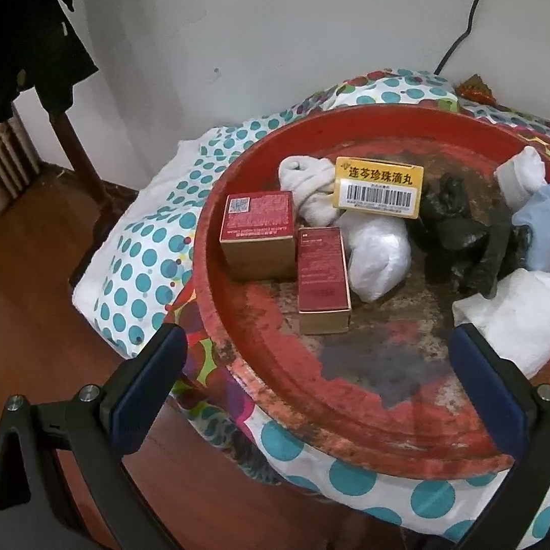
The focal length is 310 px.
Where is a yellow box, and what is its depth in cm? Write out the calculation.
Position in the image: (377, 185)
Edges: (335, 181), (421, 193)
Apparent size = √((421 - 335)² + (193 - 181)²) = 87 px
Physical size ≈ 4.9 cm
Distance from the camera = focal length · physical size / apparent size = 310 · 4.9 / 87 = 17.5 cm
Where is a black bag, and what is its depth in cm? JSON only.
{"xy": [460, 241], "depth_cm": 16.1}
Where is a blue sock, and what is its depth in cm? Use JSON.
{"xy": [546, 231], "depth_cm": 16.4}
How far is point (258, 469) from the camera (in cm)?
41.2
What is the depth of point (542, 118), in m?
0.371
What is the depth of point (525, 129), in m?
0.344
